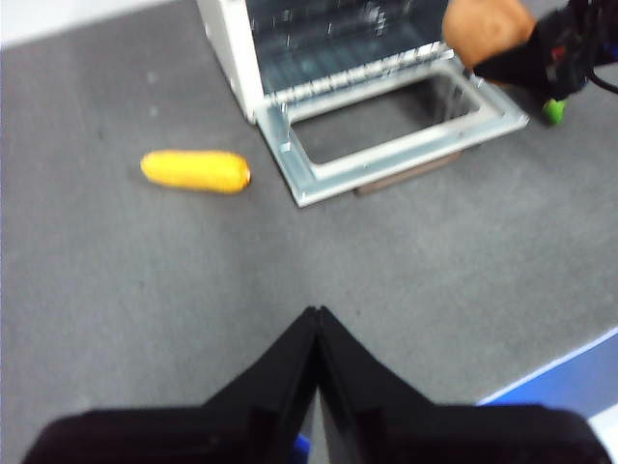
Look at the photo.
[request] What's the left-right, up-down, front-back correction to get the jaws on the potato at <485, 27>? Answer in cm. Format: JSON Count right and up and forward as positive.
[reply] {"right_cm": 15.2, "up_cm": 10.5, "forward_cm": 33.5}
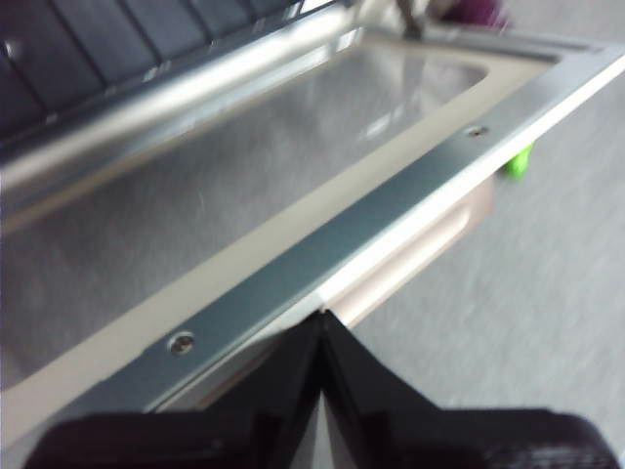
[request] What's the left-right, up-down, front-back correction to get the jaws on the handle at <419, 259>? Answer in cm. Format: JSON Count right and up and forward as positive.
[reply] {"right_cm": 3.8, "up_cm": 0.1, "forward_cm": 5.5}
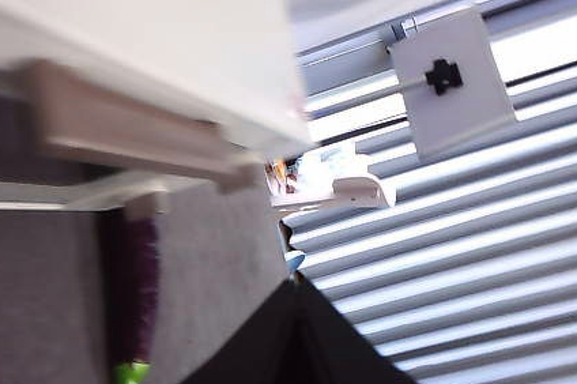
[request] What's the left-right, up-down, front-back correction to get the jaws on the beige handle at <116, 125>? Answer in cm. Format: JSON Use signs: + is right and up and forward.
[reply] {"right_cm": -6.3, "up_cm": 1.2, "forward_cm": 10.2}
